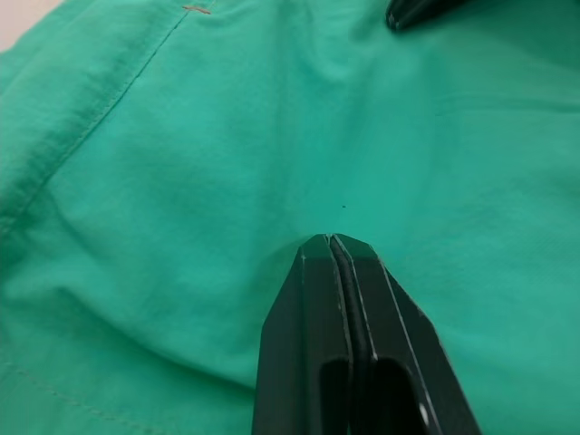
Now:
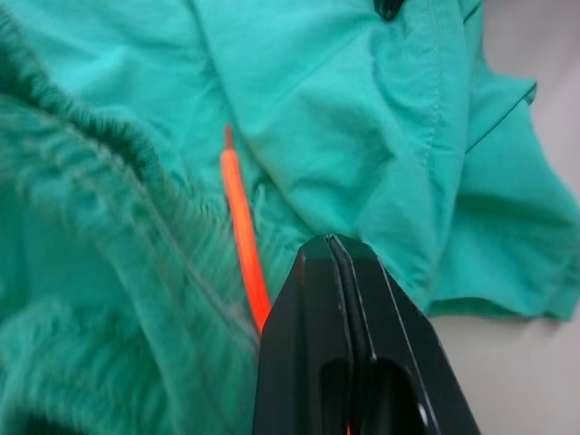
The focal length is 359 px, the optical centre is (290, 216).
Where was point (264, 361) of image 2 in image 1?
on the gripper
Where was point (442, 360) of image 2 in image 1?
on the gripper
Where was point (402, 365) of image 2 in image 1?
on the gripper
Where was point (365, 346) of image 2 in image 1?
on the gripper
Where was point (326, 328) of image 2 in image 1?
on the gripper
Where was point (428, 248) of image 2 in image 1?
out of view
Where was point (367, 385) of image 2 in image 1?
on the gripper
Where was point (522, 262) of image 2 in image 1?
out of view
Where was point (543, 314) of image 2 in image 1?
out of view
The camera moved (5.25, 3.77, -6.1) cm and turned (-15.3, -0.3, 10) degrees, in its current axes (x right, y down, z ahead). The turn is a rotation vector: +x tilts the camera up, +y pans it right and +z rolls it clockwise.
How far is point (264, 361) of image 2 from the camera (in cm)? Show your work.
Same point in image 1: it moves with the camera, so can't triangulate
Estimated depth ~ 5.8 cm
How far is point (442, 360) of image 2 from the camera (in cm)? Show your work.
Same point in image 1: it moves with the camera, so can't triangulate
Estimated depth ~ 5.7 cm
